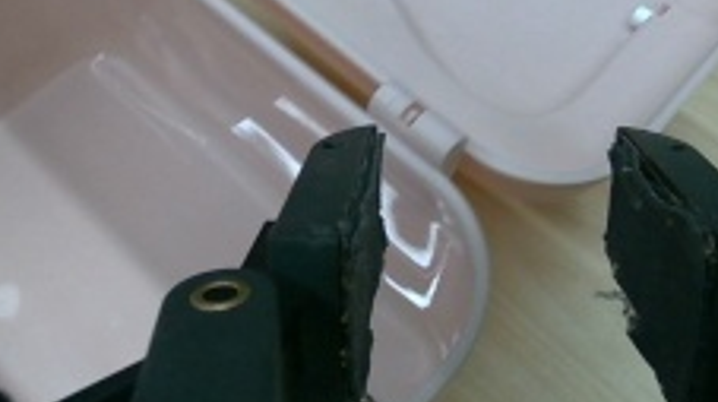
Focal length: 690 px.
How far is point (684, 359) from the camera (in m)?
0.077
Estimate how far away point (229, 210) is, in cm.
26.2
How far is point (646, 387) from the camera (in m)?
0.234
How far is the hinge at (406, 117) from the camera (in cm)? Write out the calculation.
Real span ≈ 2.1 cm
Opposite edges: (374, 94), (457, 156)
Apparent span = √((457 − 374)² + (156 − 94)²) = 104 px
Depth = focal length × real span ÷ apparent span = 690 × 2.1 ÷ 104 = 13.9 cm
